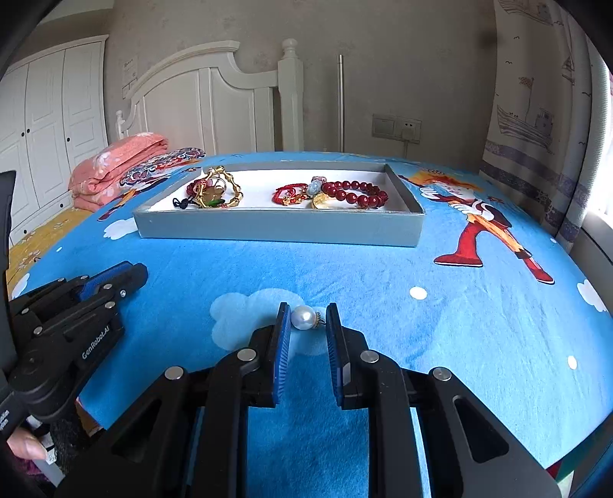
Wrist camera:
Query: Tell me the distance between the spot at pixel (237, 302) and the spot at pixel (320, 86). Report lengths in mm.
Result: 870 mm
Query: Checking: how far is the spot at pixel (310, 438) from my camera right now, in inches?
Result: 3.1 in
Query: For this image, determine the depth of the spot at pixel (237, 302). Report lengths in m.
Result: 0.148 m
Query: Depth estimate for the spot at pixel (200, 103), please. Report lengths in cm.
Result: 87.3 cm
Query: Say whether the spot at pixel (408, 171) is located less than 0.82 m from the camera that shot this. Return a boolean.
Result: True
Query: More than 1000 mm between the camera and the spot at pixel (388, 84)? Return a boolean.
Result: False
